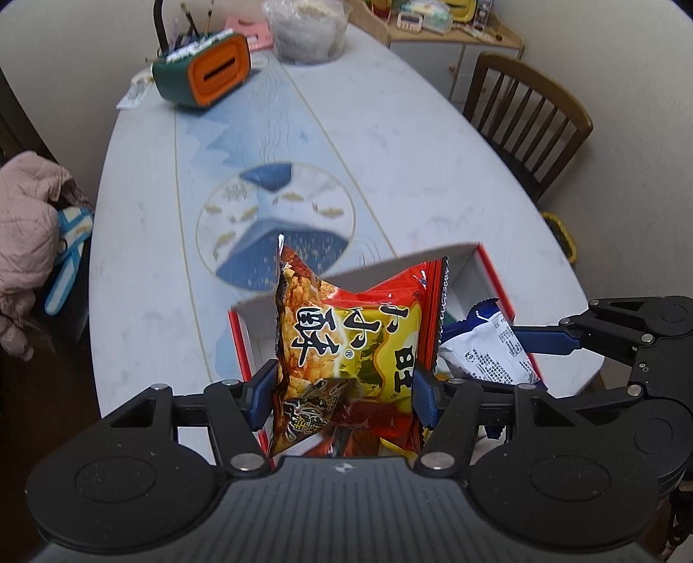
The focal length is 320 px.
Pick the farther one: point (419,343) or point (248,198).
Probably point (248,198).
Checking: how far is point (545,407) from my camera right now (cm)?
Its depth is about 7.8cm.
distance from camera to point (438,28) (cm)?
Looks like 77.4cm.
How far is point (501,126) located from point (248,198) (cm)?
That's roughly 102.3cm.
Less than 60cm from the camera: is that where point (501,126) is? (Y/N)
N
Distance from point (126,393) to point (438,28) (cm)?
That's roughly 124.1cm.
